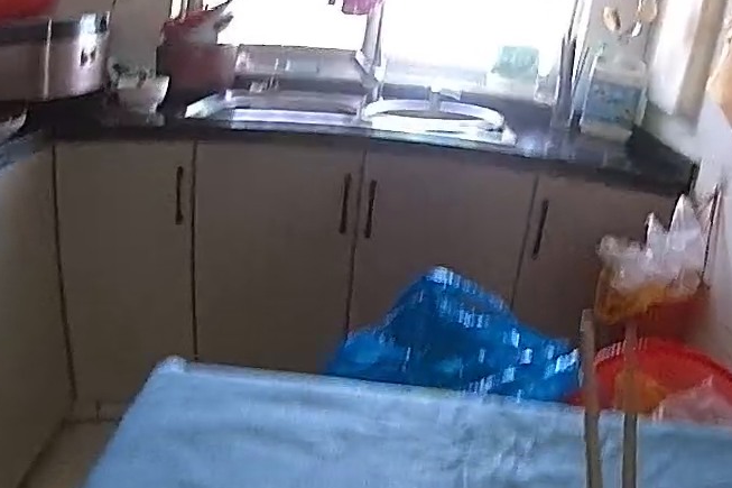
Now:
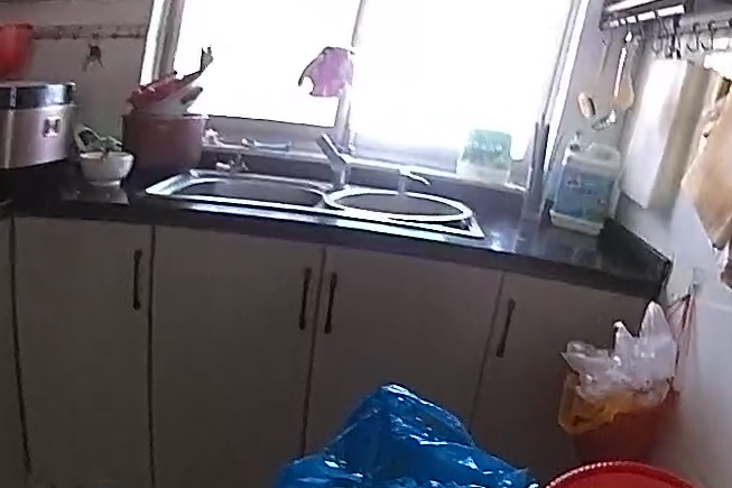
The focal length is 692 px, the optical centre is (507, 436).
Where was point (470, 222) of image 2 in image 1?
[502, 130]
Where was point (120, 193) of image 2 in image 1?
[157, 117]
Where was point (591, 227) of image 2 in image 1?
[620, 134]
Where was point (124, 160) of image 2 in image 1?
[161, 85]
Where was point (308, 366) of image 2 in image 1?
[350, 270]
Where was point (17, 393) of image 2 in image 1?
[61, 314]
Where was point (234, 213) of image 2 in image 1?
[271, 129]
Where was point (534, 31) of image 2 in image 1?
out of view
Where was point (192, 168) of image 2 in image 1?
[227, 89]
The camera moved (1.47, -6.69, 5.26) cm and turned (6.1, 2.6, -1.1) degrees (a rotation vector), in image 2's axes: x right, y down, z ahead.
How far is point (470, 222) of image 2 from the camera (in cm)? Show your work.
Match in image 1: (502, 130)
Lens distortion: too large to triangulate
Estimated depth ≈ 154.1 cm
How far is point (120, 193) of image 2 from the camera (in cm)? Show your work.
Match in image 1: (157, 117)
Lens distortion: too large to triangulate
Estimated depth ≈ 126.7 cm
